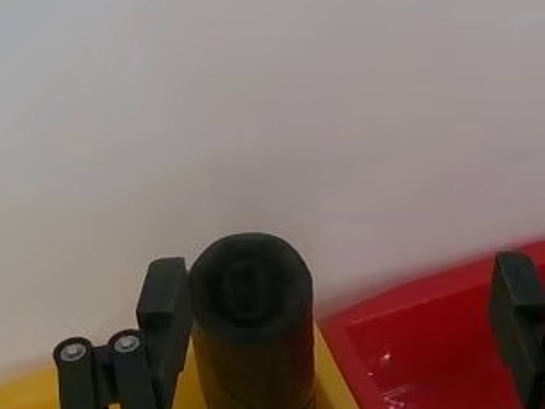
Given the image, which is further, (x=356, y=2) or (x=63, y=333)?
(x=63, y=333)

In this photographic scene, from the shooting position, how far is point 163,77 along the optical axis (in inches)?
10.23

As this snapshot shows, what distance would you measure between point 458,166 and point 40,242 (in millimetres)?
190

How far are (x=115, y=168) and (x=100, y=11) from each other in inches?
2.63

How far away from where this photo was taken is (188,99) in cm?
26.9

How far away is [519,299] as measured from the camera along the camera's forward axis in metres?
0.155

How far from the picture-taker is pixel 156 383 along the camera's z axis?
15.0 centimetres

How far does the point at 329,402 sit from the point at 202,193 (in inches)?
4.27

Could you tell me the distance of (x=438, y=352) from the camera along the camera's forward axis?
1.245ft

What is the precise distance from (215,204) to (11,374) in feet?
0.424

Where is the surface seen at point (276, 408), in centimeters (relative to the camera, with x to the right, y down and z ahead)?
(0.1, 7.0, 24.0)

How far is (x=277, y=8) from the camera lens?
0.833 ft

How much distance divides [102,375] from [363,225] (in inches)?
7.85

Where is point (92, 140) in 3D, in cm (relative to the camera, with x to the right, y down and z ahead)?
(-6.7, -2.4, 27.0)

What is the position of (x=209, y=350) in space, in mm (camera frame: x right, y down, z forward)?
(-20, 47, 229)

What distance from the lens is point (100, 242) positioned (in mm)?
301

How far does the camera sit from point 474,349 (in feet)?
1.280

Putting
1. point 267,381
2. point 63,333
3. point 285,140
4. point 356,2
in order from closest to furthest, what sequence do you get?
point 267,381, point 356,2, point 285,140, point 63,333

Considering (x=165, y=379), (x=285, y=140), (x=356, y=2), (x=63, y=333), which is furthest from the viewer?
(x=63, y=333)

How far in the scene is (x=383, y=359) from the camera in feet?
1.201

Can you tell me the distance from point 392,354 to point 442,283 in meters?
0.046

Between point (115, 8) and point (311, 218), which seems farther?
point (311, 218)

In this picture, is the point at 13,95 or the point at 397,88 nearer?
the point at 13,95
